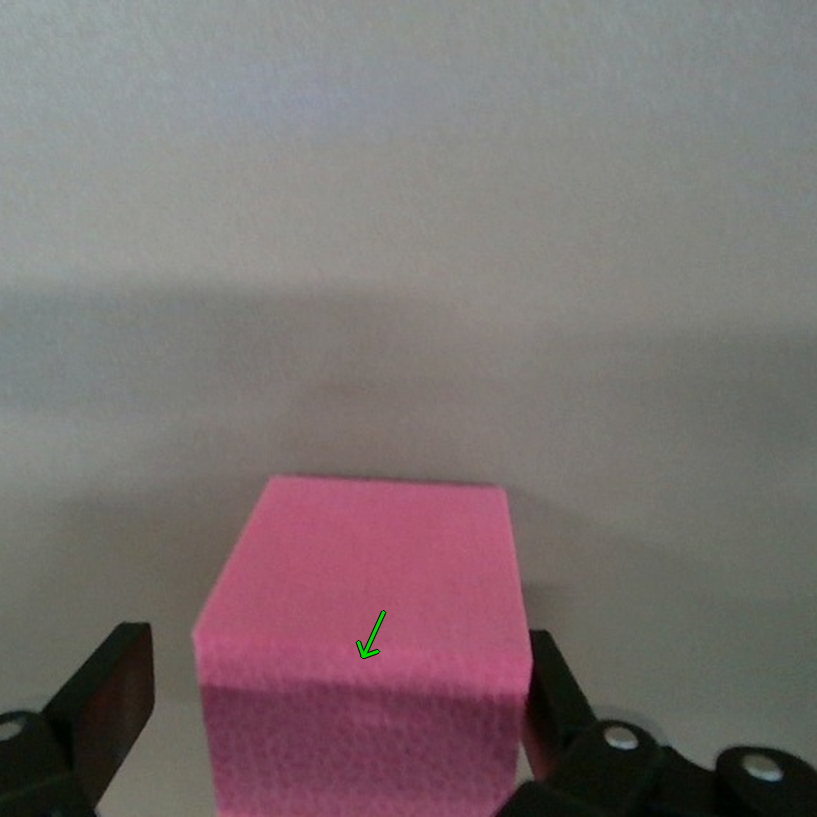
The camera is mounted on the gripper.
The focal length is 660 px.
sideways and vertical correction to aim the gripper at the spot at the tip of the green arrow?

Slide 8 mm to the right and 25 mm up.

